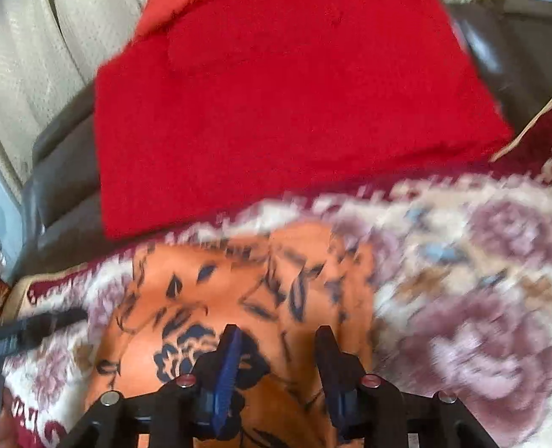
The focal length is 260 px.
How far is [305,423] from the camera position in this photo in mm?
87

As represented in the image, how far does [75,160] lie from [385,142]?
75.1 centimetres

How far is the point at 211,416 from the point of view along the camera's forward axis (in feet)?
0.20

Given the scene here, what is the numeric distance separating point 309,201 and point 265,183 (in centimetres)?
11.2

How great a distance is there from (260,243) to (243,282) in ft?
0.15

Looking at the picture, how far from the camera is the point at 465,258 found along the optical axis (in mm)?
189

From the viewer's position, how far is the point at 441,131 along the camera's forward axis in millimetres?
350

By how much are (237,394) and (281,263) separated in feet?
0.30

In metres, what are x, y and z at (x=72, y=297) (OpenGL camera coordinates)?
(-0.416, -0.131, -0.394)

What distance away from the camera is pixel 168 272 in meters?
0.20

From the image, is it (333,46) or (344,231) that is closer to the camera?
(344,231)

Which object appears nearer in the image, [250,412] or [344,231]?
[250,412]

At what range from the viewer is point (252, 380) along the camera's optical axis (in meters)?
0.11

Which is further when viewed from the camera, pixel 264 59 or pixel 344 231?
pixel 264 59

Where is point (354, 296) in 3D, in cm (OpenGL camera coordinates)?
(5.2, -4.7, -16.1)

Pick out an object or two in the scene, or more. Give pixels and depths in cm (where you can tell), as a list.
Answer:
- beige curtain (16, 49)
- blanket (483, 269): 17.1 cm

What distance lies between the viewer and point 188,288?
178 millimetres

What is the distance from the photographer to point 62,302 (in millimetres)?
398
